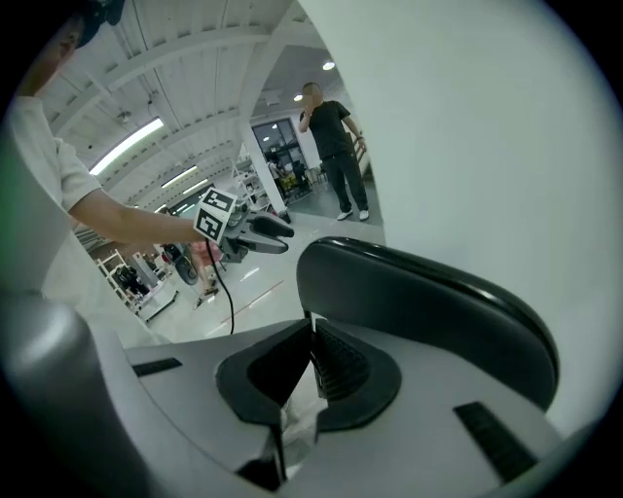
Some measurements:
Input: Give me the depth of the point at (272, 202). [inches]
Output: 140.0 inches from the camera.
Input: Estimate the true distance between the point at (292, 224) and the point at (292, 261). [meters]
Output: Close to 1.653 meters.
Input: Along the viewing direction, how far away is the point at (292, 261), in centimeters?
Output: 198.5 centimeters or so.
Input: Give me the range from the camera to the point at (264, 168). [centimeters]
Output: Around 318.3 centimeters.
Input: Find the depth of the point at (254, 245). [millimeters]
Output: I'd estimate 286 millimeters.
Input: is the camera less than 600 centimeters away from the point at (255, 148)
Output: Yes.
